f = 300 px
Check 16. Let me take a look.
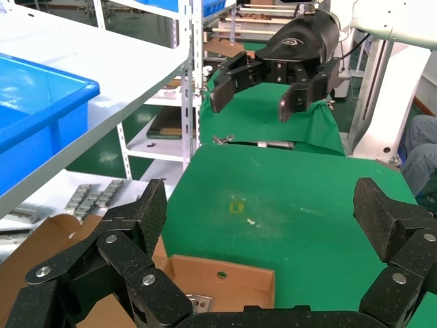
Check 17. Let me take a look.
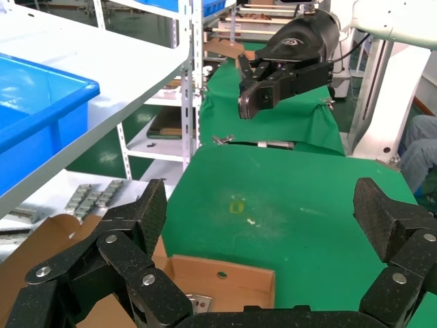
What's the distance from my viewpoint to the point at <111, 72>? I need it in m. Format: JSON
{"answer_m": 0.6}
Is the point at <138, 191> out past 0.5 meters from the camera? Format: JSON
{"answer": true}
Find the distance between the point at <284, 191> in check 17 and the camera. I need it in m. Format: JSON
{"answer_m": 0.7}
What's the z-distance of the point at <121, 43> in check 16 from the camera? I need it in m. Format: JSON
{"answer_m": 0.7}
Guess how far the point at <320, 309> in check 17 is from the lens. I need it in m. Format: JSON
{"answer_m": 0.5}
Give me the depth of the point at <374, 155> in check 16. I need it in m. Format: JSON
{"answer_m": 1.9}
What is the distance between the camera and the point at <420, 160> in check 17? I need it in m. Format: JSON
{"answer_m": 1.5}
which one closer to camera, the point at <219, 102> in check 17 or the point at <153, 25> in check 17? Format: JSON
{"answer": "point at <219, 102> in check 17"}
